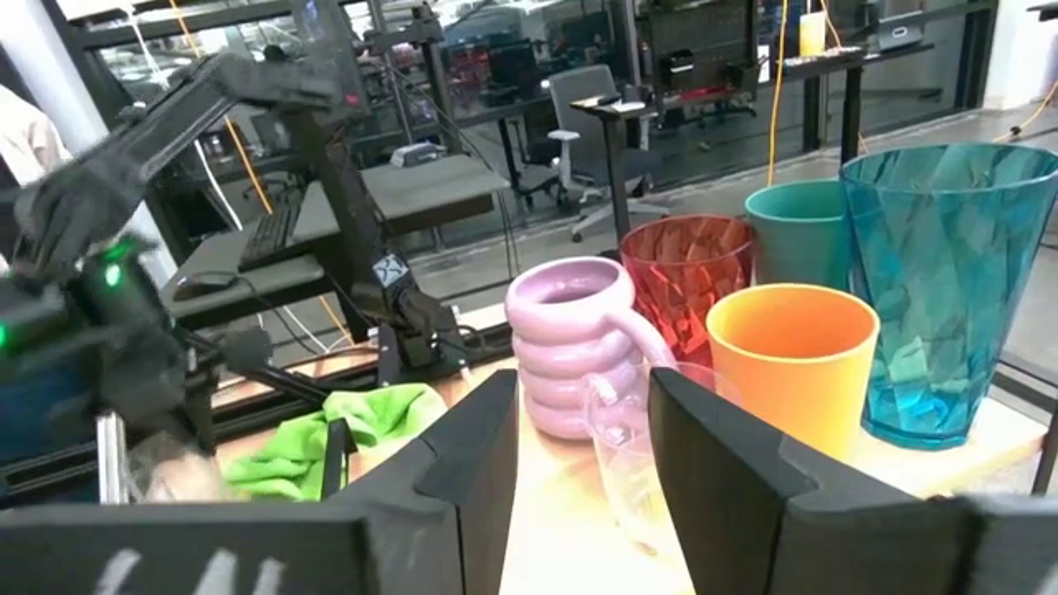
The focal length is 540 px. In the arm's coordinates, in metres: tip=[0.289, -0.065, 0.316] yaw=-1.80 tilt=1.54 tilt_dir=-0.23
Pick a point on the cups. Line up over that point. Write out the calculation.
Cups: pixel (635, 466)
Spot straight below the gripper: below the image
Offset right in the image: about 0.017 m
Offset up in the image: about 0.126 m
Image right, in the arm's axes = (cos(yaw), sin(yaw)) = (cos(-1.80), sin(-1.80)) = (-0.227, -0.974)
Image up, in the arm's axes = (-sin(yaw), cos(yaw)) = (0.974, -0.227)
Move = offset right * image right + offset up * image up = 0.017 * (-0.227, -0.974) + 0.126 * (0.974, -0.227) = (0.119, -0.045) m
New position = tip + move = (0.289, -0.065) + (0.119, -0.045) = (0.408, -0.110) m
Length of the move = sqrt(0.119^2 + (-0.045)^2) = 0.127 m
Already lined up (within 0.02 m)? 0.127 >= 0.02, so no
